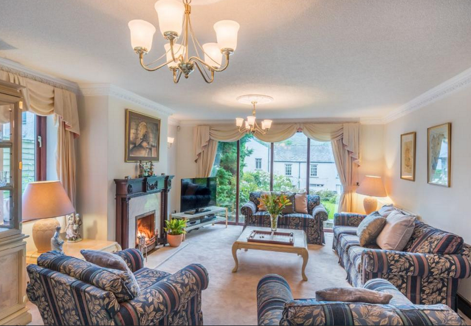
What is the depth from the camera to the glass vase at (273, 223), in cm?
411.7
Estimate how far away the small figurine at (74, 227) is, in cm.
332.0
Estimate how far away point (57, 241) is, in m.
2.57
